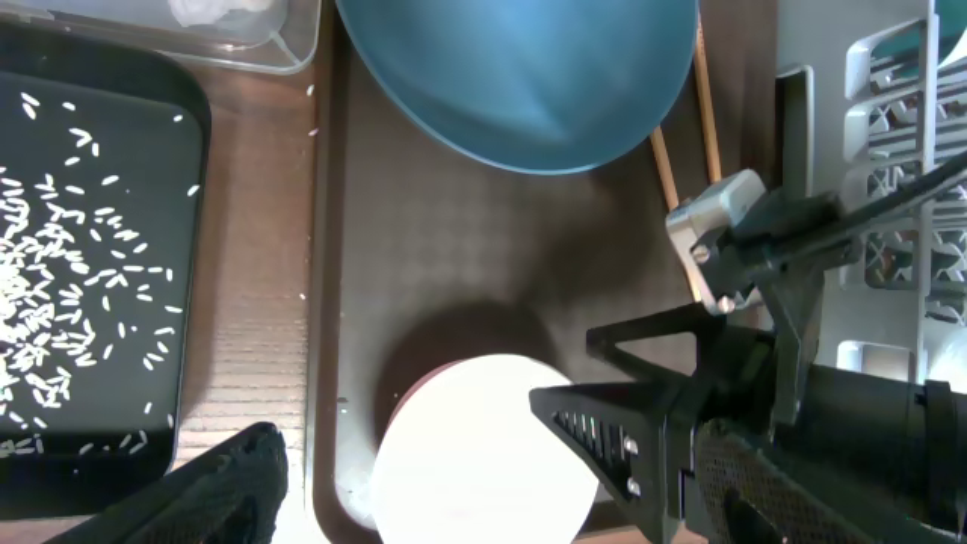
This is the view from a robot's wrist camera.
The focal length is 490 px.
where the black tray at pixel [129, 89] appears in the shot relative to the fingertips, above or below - Above.
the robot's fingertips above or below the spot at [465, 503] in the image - Above.
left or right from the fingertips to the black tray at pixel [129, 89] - Left.
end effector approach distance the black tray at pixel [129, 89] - 16.4 cm.
